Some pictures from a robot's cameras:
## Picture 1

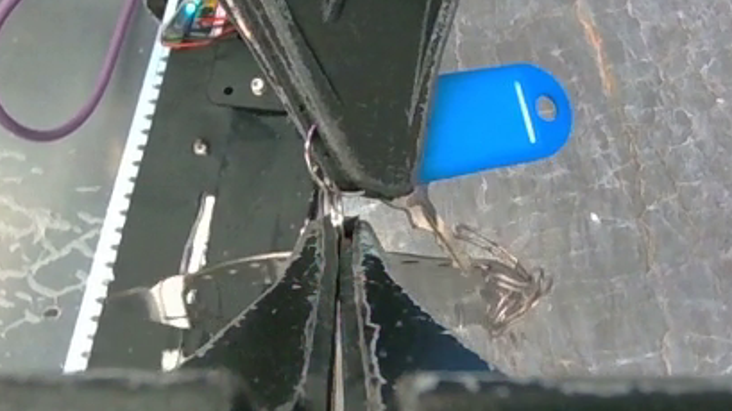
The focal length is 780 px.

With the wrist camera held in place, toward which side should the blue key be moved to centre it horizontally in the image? left
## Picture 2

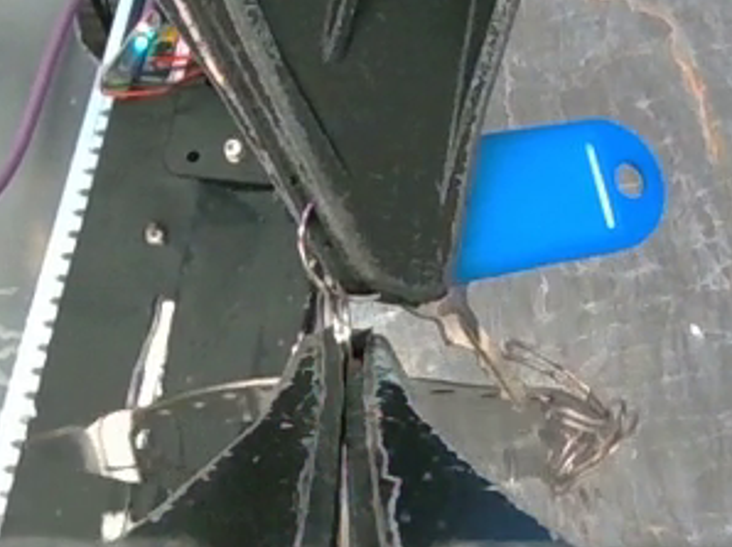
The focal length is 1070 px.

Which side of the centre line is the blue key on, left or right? right
